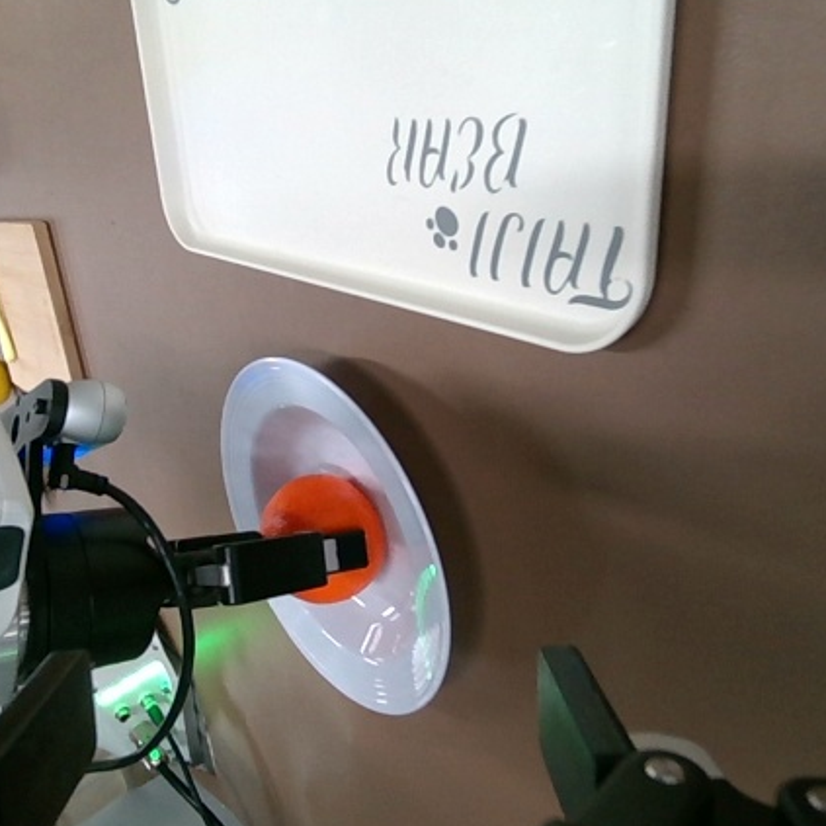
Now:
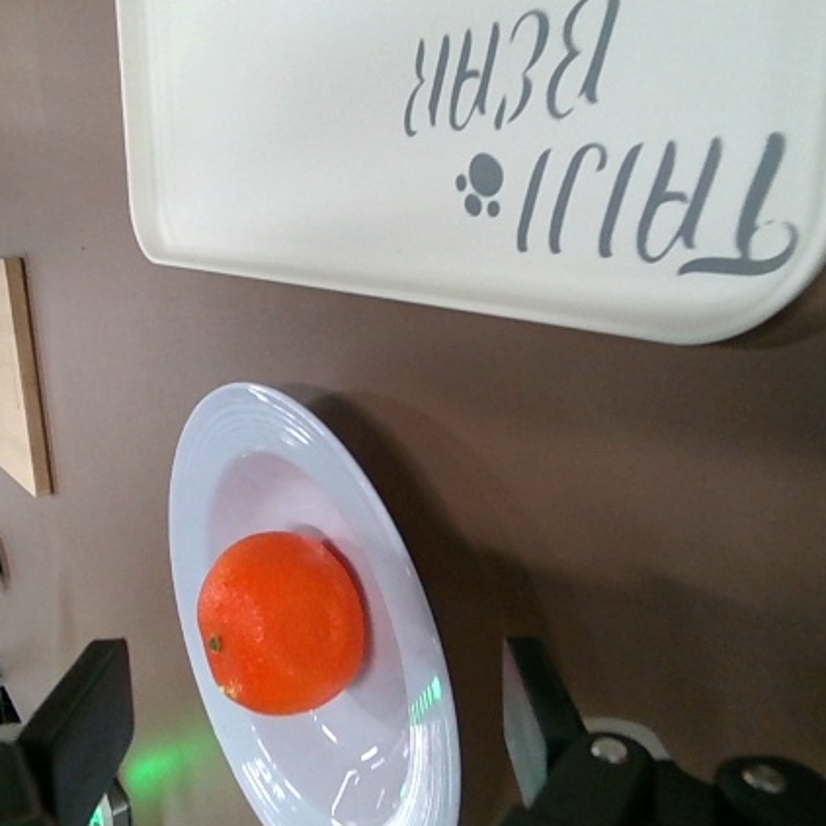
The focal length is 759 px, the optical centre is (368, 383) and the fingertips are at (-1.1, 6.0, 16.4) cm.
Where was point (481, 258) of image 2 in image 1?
[446, 278]
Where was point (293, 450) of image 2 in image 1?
[321, 408]
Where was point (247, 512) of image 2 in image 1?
[284, 450]
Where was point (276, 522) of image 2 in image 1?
[306, 455]
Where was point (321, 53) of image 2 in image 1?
[319, 110]
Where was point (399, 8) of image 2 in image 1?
[377, 91]
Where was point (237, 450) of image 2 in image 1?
[274, 406]
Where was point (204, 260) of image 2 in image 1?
[231, 253]
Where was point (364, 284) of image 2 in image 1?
[364, 289]
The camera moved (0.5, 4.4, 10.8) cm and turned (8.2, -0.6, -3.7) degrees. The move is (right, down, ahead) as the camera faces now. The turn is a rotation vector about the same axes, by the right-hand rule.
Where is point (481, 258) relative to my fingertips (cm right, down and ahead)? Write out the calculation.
Match in image 1: (446, 278)
Lens distortion: small
With the camera's turn undone = (446, 278) rotated by (-8.2, 0.6, 3.7) degrees = (456, 393)
Shift in y = 393 - 258 = 135 px
Pixels from centre = 393 - 383 = 10 px
Depth = (focal length * move down - pixels from centre * move ahead) / shift = (759 * 4.4 - 10 * 10.8) / 135 = (3339.6 - 108) / 135 = 3231.6 / 135 = 23.9 cm
Right of the camera = (x - centre x) * depth / focal length = (481 - 368) * 23.9 / 759 = 3.6 cm
Down from the camera = (y - centre y) * depth / focal length = (258 - 383) * 23.9 / 759 = -3.9 cm
Offset = (right, down, depth) - fingertips = (3.6, -3.9, 23.9) - (-1.1, 6.0, 16.4) = (4.7, -9.9, 7.5) cm
Would closing now pinch that exact spot? no
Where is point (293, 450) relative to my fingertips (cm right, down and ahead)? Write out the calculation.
Match in image 1: (321, 408)
Lens distortion: small
With the camera's turn undone = (321, 408) rotated by (-8.2, 0.6, 3.7) degrees = (323, 515)
Shift in y = 515 - 450 = 65 px
Pixels from centre = 515 - 383 = 132 px
Depth = (focal length * move down - pixels from centre * move ahead) / shift = (759 * 4.4 - 132 * 10.8) / 65 = (3339.6 - 1425.6) / 65 = 1914 / 65 = 29.4 cm
Right of the camera = (x - centre x) * depth / focal length = (293 - 368) * 29.4 / 759 = -2.9 cm
Down from the camera = (y - centre y) * depth / focal length = (450 - 383) * 29.4 / 759 = 2.6 cm
Offset = (right, down, depth) - fingertips = (-2.9, 2.6, 29.4) - (-1.1, 6.0, 16.4) = (-1.8, -3.4, 13.0) cm
Would closing now pinch that exact spot? no
